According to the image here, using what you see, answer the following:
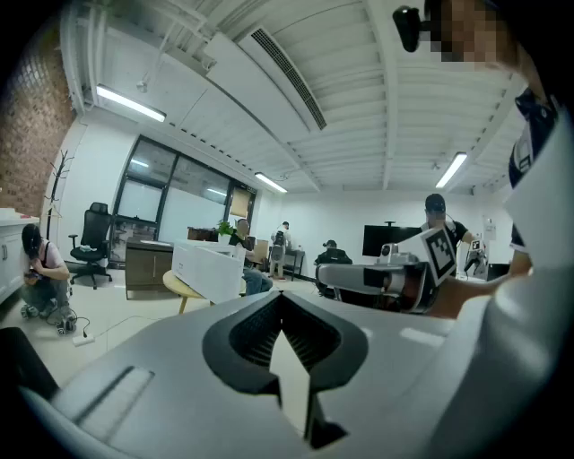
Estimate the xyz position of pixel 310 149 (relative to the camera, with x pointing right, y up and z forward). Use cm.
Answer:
(51.2, 157.4, 243.7)

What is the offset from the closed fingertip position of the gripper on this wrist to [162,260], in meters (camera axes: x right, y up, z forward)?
(-1.645, -0.374, 1.326)

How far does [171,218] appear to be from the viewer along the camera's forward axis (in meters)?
2.46

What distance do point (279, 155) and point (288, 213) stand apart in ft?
6.49

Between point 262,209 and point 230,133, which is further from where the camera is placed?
point 262,209

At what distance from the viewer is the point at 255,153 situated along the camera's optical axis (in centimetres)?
281.7

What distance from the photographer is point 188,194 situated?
273.8 cm

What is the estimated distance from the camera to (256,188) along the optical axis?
4342mm

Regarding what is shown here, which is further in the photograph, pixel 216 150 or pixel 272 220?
pixel 272 220

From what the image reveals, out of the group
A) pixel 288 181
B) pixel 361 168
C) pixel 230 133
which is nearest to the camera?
pixel 230 133

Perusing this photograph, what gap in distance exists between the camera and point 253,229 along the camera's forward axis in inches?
165.56

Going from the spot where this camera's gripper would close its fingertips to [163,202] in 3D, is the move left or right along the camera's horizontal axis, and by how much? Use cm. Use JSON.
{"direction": "left", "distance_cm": 252.3}

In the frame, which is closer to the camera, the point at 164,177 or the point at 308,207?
the point at 164,177

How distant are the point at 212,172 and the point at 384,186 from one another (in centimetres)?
444.0

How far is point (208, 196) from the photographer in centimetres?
317.6

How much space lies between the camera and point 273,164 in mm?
3196

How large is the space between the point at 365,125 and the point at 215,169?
3.44 metres

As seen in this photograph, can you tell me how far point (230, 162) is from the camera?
122.18 inches

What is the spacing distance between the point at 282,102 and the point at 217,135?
173.7cm

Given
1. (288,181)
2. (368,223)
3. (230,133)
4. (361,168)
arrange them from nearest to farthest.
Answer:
(230,133)
(361,168)
(368,223)
(288,181)

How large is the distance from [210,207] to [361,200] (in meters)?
4.03

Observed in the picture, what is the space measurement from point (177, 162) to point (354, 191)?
4.51m

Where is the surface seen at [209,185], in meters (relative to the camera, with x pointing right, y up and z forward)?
(-1.943, 1.126, 3.154)

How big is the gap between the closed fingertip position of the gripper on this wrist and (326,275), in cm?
5.1

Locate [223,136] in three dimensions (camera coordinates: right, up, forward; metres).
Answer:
(-1.218, 1.841, 2.274)

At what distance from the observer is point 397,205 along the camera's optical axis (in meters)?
2.88

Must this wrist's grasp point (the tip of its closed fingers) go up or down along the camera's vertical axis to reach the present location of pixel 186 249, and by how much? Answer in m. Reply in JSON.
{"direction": "down", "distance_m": 0.070}
